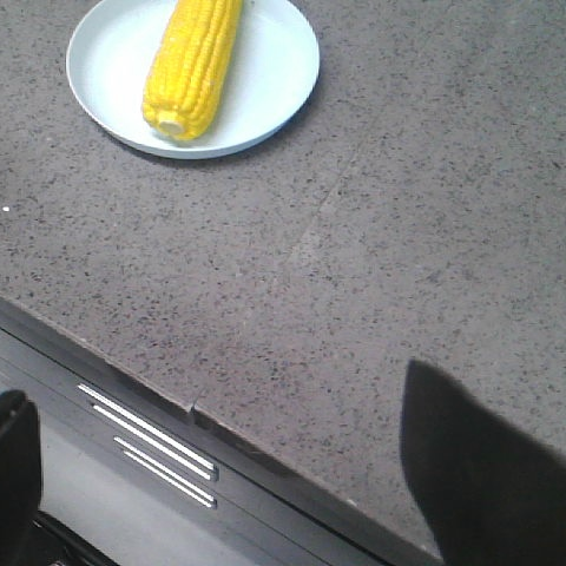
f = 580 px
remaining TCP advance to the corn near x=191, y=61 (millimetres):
308
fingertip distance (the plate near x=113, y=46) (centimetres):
40.2
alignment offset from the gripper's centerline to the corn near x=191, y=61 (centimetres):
left: 2.0; up: 6.4
